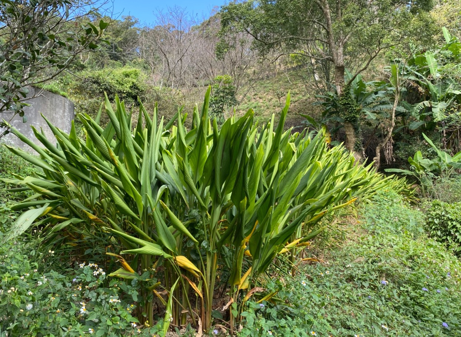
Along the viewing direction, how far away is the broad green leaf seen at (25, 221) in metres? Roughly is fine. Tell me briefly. It's about 2.3 meters away.
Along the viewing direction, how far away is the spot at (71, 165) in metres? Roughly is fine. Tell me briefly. It's about 2.3 meters away.
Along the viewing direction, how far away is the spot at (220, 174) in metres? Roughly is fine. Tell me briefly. It's about 2.2 meters away.
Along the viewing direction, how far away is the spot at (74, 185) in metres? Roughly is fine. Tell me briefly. It's about 2.5 meters away.
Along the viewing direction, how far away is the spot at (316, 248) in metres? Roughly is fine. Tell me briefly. It's about 3.2 meters away.
